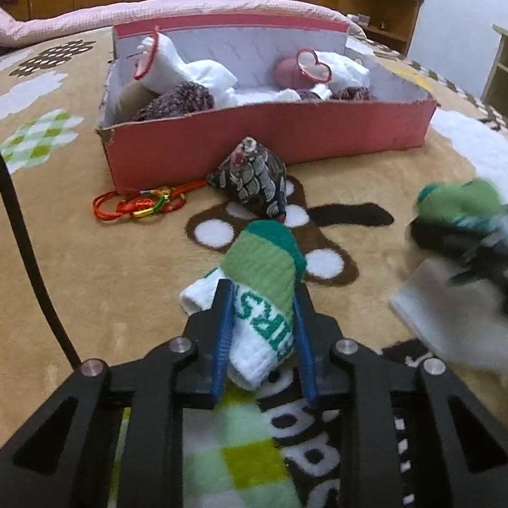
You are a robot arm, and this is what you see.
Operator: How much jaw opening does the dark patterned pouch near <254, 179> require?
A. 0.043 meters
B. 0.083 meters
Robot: A.
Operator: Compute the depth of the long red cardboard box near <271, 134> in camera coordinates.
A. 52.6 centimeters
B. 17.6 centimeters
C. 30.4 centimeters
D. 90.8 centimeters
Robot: B.
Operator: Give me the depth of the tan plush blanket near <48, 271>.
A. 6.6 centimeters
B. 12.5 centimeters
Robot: B.
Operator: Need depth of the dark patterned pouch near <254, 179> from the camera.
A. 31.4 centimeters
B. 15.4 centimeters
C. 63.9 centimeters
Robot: B.
